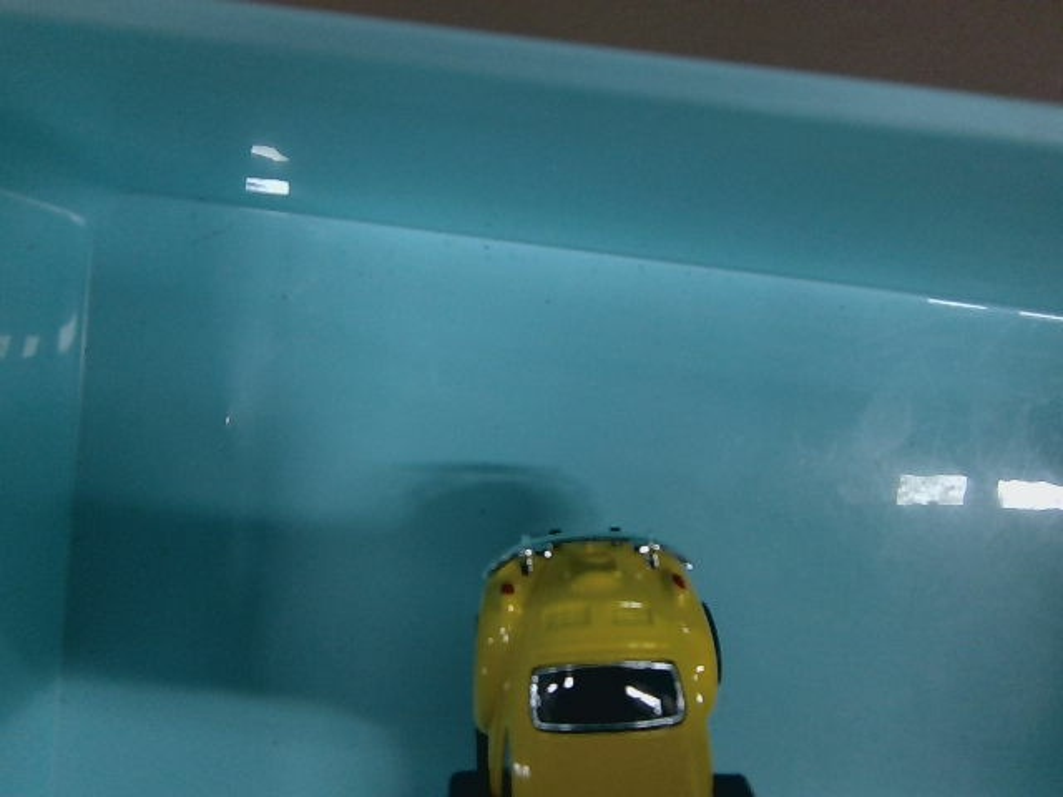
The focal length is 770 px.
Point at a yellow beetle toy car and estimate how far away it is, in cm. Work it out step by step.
Location: (595, 631)
Edge pixels: (475, 662), (720, 662)
Size in the image = 720 - 475 = 245 px
True size ≈ 4.0 cm
Depth = focal length · true size / size in the image = 770 · 4.0 / 245 = 12.6 cm
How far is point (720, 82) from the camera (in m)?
0.080
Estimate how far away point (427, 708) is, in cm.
18.9
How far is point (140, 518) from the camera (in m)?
0.188
